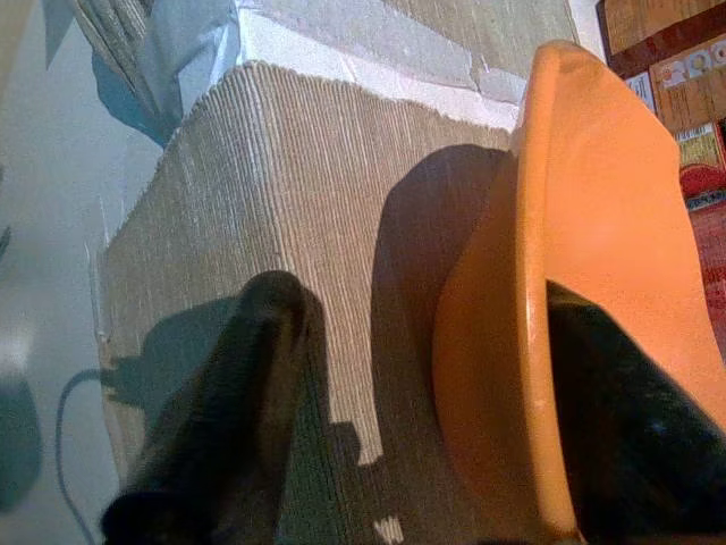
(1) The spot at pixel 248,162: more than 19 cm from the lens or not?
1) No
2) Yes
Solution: 1)
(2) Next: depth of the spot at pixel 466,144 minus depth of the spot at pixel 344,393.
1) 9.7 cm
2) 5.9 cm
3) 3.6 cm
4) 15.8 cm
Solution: 2)
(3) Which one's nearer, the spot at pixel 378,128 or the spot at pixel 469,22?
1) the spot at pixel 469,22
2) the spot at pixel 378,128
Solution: 2)
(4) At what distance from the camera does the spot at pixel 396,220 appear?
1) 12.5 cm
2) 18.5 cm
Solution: 1)
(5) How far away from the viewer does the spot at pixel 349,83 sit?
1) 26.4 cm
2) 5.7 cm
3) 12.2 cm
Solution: 3)
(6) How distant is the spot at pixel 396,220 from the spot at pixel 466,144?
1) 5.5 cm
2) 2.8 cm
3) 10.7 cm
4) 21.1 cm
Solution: 1)
